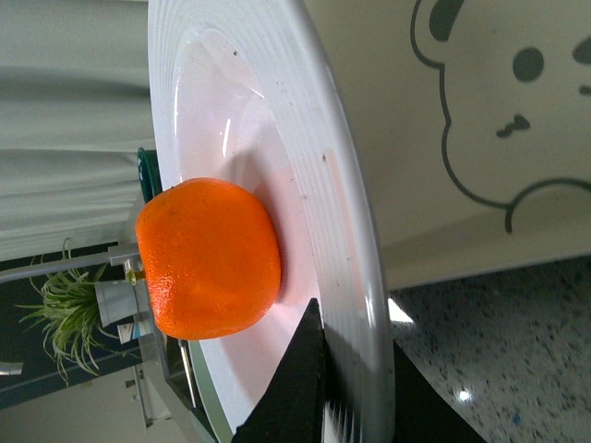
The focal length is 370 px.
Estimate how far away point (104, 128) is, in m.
0.484
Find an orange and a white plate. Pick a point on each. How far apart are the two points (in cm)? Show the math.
Orange: at (206, 234), depth: about 14.2 cm
White plate: at (247, 111), depth: about 16.0 cm
Difference in the image plane: about 5.5 cm
Depth difference = 16.0 - 14.2 = 1.8 cm
Distance = sqrt(difference in the image plane^2 + depth difference^2) = sqrt(5.5^2 + 1.8^2) = 5.8 cm
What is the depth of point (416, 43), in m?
0.146
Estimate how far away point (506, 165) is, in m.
0.124
